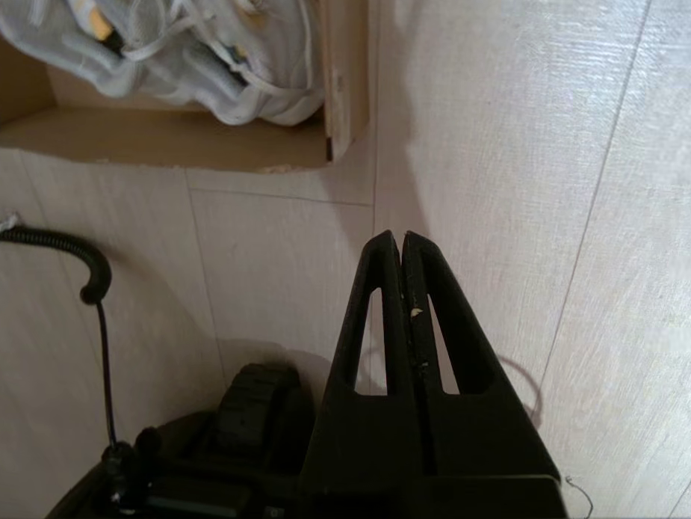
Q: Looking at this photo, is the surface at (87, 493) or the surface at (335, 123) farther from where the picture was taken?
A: surface at (87, 493)
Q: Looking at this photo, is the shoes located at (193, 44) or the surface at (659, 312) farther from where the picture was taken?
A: surface at (659, 312)
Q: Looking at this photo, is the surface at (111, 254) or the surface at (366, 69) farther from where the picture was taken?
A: surface at (111, 254)
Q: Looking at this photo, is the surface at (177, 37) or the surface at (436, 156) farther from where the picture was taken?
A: surface at (436, 156)
